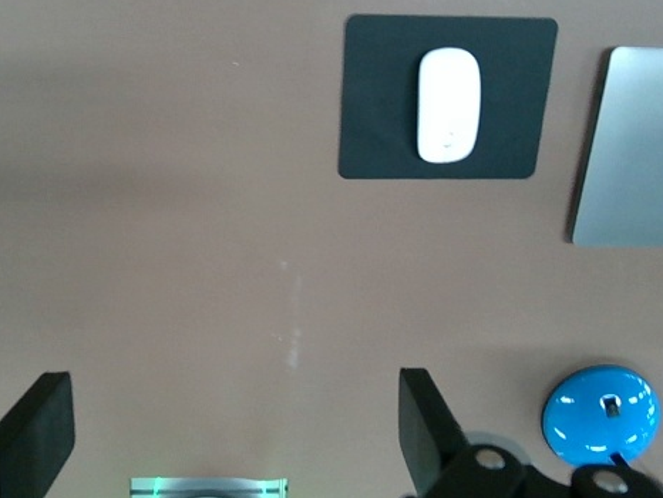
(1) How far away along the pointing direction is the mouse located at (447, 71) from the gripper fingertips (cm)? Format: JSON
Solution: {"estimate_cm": 36.6}
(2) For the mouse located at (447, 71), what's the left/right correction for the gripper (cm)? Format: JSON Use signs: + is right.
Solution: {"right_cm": 17.3}
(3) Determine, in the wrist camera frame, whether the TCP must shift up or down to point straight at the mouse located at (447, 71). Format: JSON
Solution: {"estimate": "up"}
